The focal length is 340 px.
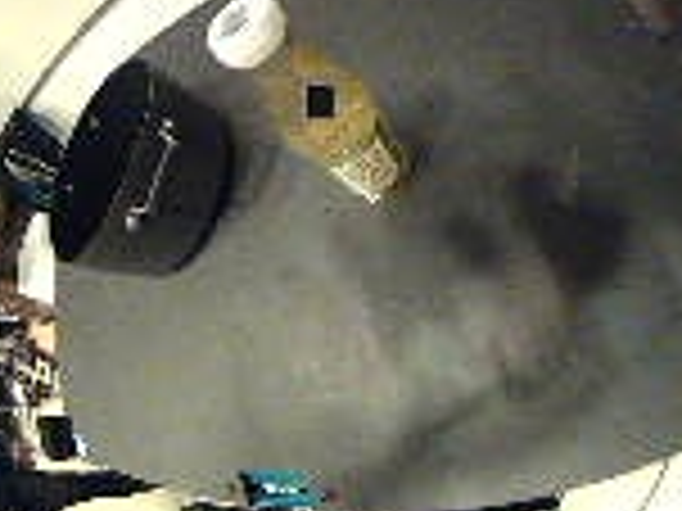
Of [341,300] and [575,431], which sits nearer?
[575,431]

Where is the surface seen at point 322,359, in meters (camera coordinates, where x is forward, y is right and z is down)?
(0.352, -0.020, 0.105)

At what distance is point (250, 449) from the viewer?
375 mm

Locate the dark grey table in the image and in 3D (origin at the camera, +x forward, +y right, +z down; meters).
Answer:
[521,314], at (0.271, 0.153, 0.055)

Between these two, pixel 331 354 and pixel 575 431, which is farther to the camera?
pixel 331 354

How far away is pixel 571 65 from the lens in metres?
0.276

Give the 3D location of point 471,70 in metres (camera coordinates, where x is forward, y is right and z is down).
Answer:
(0.325, 0.137, -0.203)

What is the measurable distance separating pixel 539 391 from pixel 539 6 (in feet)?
1.394

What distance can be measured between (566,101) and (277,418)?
1.479 feet

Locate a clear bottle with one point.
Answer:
(322,128)

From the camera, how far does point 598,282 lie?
0.799 feet

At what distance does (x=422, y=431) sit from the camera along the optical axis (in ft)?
0.967

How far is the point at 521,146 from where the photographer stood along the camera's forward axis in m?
0.290

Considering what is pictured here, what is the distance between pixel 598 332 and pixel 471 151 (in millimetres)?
207

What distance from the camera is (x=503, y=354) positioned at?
0.273 meters

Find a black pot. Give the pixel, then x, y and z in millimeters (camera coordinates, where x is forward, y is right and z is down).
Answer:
[137, 178], at (338, -215, -72)

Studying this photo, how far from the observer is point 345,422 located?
330 millimetres

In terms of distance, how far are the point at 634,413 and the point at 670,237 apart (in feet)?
0.529

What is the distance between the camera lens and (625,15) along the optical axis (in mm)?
249

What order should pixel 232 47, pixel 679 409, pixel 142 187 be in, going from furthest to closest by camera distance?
pixel 142 187 > pixel 679 409 > pixel 232 47
